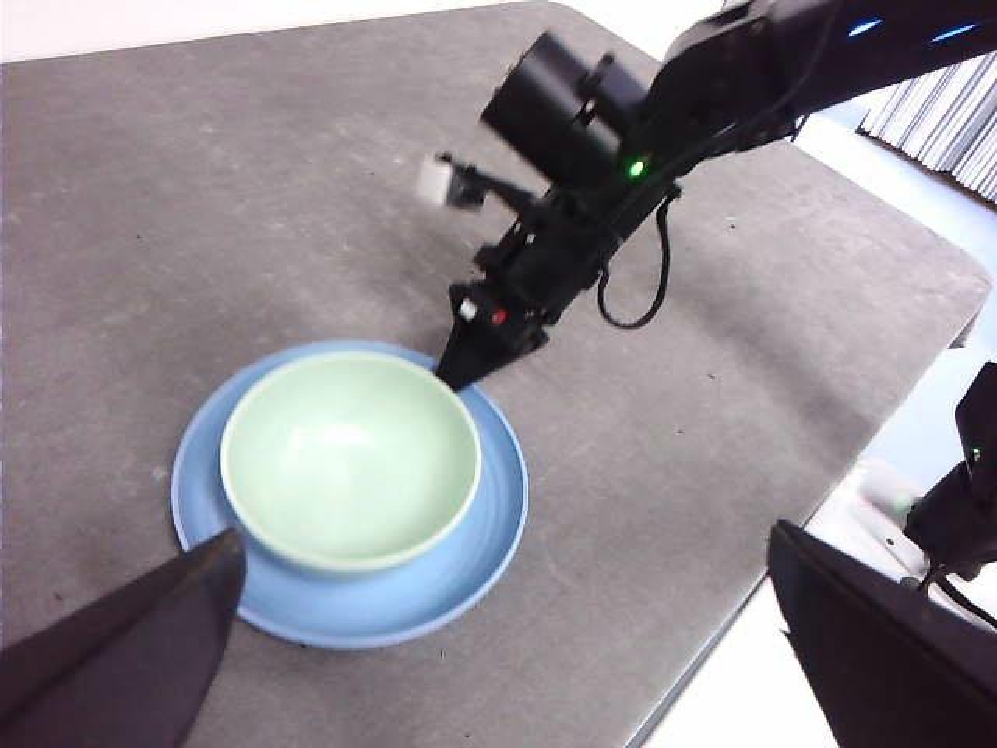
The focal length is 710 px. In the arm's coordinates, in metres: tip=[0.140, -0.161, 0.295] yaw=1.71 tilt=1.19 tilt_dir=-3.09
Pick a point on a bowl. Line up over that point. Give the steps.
Bowl: pixel (351, 454)
Spot straight below the gripper: below the image
Offset right in the image ≈ -0.049 m
Offset up in the image ≈ 0.218 m
Image right, in the arm's axes = (cos(yaw), sin(yaw)) = (cos(1.71), sin(1.71)) = (-0.139, 0.990)
Image up, in the arm's axes = (-sin(yaw), cos(yaw)) = (-0.990, -0.139)
Move = offset right * image right + offset up * image up = -0.049 * (-0.139, 0.990) + 0.218 * (-0.990, -0.139) = (-0.209, -0.079) m
Target = tip + move = (0.140, -0.161) + (-0.209, -0.079) = (-0.069, -0.240) m
Distance to move = sqrt((-0.209)^2 + (-0.079)^2) = 0.223 m
Lined up before moving (within 0.02 m)? 0.223 >= 0.02, so no
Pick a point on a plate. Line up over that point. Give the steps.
Plate: pixel (466, 546)
Spot straight below the gripper: below the image
Offset right in the image ≈ 0.027 m
Offset up in the image ≈ 0.169 m
Image right, in the arm's axes = (cos(yaw), sin(yaw)) = (cos(1.71), sin(1.71)) = (-0.139, 0.990)
Image up, in the arm's axes = (-sin(yaw), cos(yaw)) = (-0.990, -0.139)
Move = offset right * image right + offset up * image up = 0.027 * (-0.139, 0.990) + 0.169 * (-0.990, -0.139) = (-0.171, 0.003) m
Target = tip + move = (0.140, -0.161) + (-0.171, 0.003) = (-0.031, -0.158) m
Distance to move = sqrt((-0.171)^2 + 0.003^2) = 0.171 m
Lined up before moving (within 0.02 m)? 0.171 >= 0.02, so no
